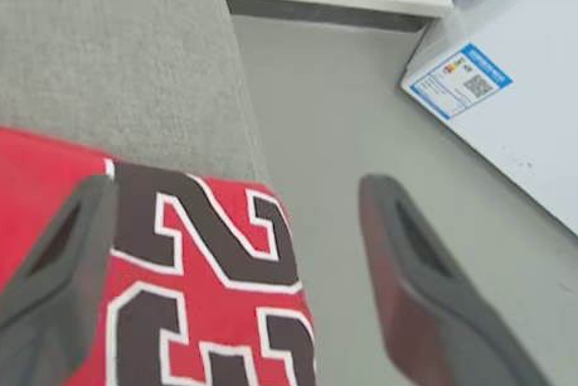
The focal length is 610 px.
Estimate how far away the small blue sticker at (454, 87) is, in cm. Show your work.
Physical size ≈ 8.6 cm
Opposite edges: (431, 105), (491, 61)
Apparent size = sqrt((491 - 431)^2 + (105 - 61)^2) = 74 px
Depth = focal length * physical size / apparent size = 610 * 8.6 / 74 = 70.9 cm
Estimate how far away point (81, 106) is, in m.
0.230
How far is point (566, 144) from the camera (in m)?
0.717
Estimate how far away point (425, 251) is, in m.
0.089
